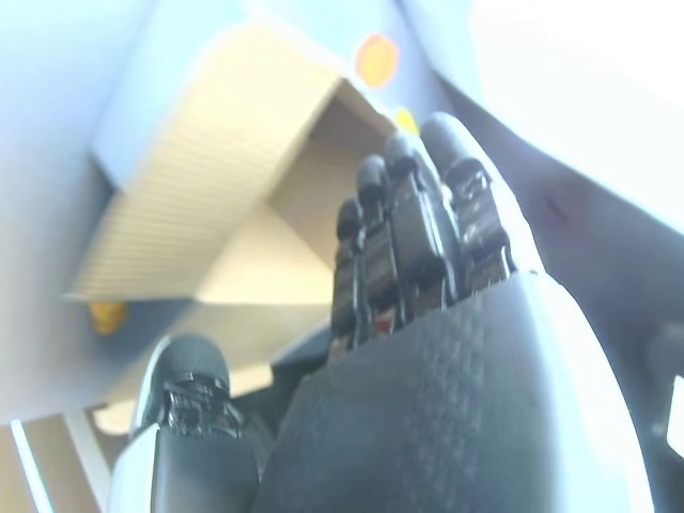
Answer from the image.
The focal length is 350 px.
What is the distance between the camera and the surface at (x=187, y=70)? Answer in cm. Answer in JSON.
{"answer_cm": 20.4}

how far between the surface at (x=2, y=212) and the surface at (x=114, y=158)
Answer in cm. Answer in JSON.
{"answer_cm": 9.5}

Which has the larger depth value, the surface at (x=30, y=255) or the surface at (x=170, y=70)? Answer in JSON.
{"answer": "surface at (x=30, y=255)"}

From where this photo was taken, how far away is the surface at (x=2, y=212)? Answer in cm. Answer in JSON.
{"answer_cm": 24.3}

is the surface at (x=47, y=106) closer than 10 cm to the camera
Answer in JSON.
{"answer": false}

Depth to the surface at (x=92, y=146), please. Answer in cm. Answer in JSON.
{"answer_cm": 25.2}

